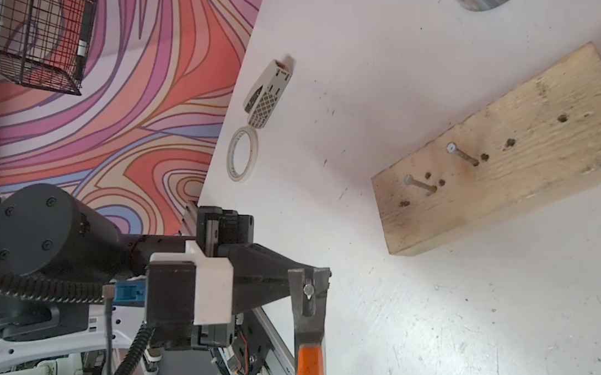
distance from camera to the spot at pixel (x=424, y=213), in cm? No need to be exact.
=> Its depth is about 33 centimeters.
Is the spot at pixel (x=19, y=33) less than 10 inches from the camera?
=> no
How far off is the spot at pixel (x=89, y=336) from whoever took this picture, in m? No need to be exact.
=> Roughly 0.46 meters.
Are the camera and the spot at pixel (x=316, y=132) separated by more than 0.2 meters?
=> yes
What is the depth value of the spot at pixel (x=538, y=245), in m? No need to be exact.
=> Depth: 0.29 meters.
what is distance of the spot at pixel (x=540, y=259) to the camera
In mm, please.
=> The spot at pixel (x=540, y=259) sits about 288 millimeters away.
